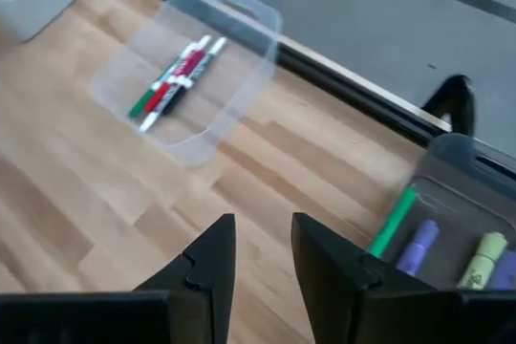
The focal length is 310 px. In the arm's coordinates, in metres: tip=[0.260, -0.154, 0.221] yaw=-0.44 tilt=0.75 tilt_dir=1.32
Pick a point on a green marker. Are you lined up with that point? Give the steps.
Green marker: at (408, 196)
Spot straight below the gripper: (287, 270)
Offset right in the image ~ 0.127 m
Offset up in the image ~ 0.070 m
Image right, in the arm's axes = (cos(yaw), sin(yaw)) = (cos(-0.44), sin(-0.44)) = (0.905, -0.426)
Image up, in the arm's axes = (-sin(yaw), cos(yaw)) = (0.426, 0.905)
Move = offset right * image right + offset up * image up = 0.127 * (0.905, -0.426) + 0.070 * (0.426, 0.905) = (0.145, 0.009) m
New position = tip + move = (0.260, -0.154) + (0.145, 0.009) = (0.405, -0.145) m
Length of the move = sqrt(0.145**2 + 0.009**2) = 0.145 m
Lined up (within 0.02 m)? 0.145 >= 0.02, so no
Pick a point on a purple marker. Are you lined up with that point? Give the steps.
Purple marker: at (504, 281)
Spot straight below the gripper: (287, 270)
Offset right in the image ~ 0.197 m
Offset up in the image ~ -0.013 m
Image right, in the arm's axes = (cos(yaw), sin(yaw)) = (cos(-0.44), sin(-0.44)) = (0.905, -0.426)
Image up, in the arm's axes = (-sin(yaw), cos(yaw)) = (0.426, 0.905)
Move = offset right * image right + offset up * image up = 0.197 * (0.905, -0.426) + (-0.013) * (0.426, 0.905) = (0.173, -0.096) m
New position = tip + move = (0.260, -0.154) + (0.173, -0.096) = (0.433, -0.250) m
Length of the move = sqrt(0.173**2 + (-0.096)**2) = 0.198 m
Lined up (within 0.02 m)? 0.198 >= 0.02, so no
